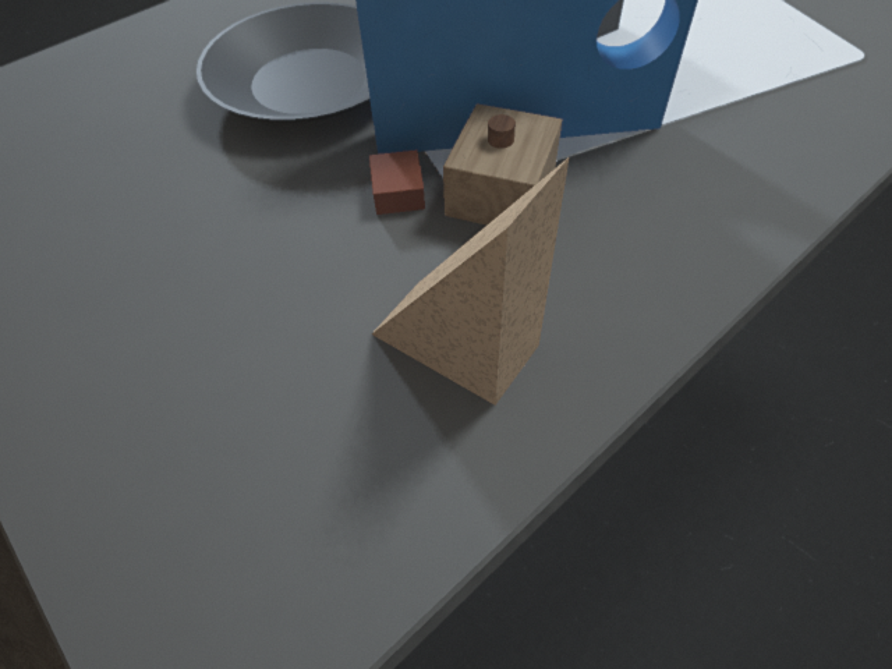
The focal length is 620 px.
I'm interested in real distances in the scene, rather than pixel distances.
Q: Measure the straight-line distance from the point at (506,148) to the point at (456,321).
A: 0.133 metres
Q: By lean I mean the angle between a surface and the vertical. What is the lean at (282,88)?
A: 90 deg
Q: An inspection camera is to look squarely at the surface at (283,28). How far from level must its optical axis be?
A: 55 deg
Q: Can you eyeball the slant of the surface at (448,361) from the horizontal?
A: 90 deg
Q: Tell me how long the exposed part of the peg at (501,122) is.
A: 0.011 metres
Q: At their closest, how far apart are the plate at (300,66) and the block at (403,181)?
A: 0.041 metres
